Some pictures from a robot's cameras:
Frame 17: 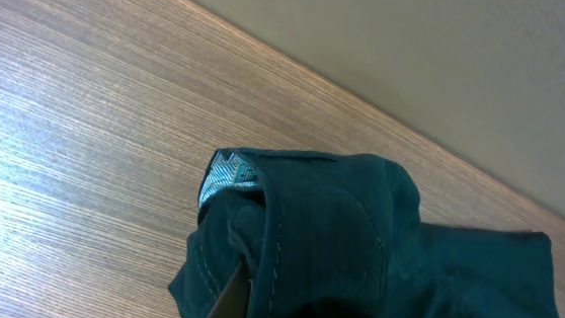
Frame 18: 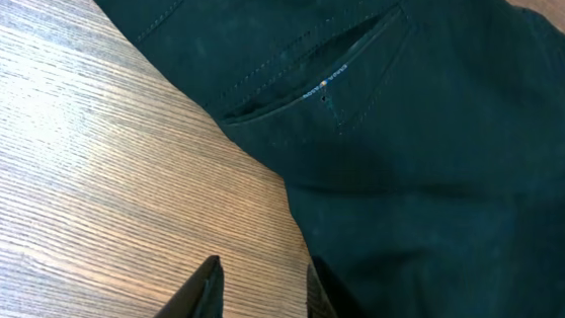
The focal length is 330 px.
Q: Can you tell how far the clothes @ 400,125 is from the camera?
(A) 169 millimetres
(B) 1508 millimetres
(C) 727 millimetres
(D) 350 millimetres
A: (A)
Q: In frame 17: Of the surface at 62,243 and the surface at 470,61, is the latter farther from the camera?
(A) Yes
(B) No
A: (A)
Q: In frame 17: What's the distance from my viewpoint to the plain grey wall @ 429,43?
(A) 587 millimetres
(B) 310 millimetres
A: (B)
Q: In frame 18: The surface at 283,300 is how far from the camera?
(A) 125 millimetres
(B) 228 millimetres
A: (B)
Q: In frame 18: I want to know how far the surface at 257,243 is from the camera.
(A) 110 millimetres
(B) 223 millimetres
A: (B)
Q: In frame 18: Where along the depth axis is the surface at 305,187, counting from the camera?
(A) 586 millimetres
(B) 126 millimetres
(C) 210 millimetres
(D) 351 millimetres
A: (C)
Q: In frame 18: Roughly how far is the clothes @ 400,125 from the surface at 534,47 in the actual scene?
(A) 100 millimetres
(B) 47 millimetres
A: (A)
